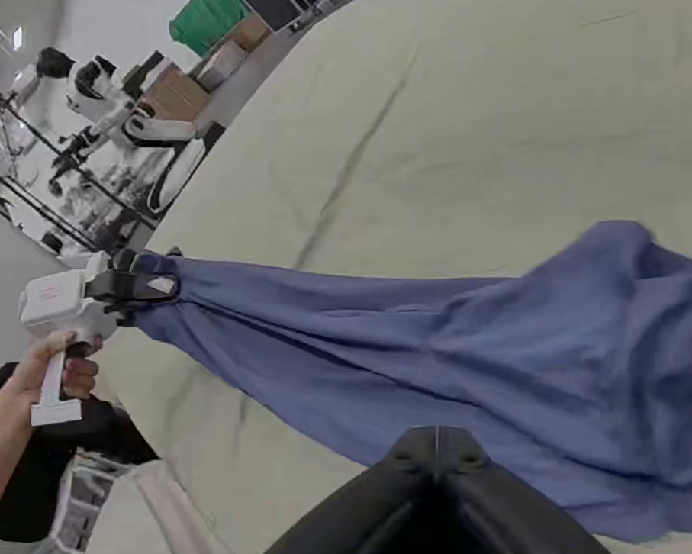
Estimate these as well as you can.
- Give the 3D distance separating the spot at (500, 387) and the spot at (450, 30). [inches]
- 26 inches
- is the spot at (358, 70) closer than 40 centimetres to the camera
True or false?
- false
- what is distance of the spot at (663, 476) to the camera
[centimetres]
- 16 centimetres
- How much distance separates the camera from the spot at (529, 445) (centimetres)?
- 23 centimetres
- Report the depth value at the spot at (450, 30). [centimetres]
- 67 centimetres
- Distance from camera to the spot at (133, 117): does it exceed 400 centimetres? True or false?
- false
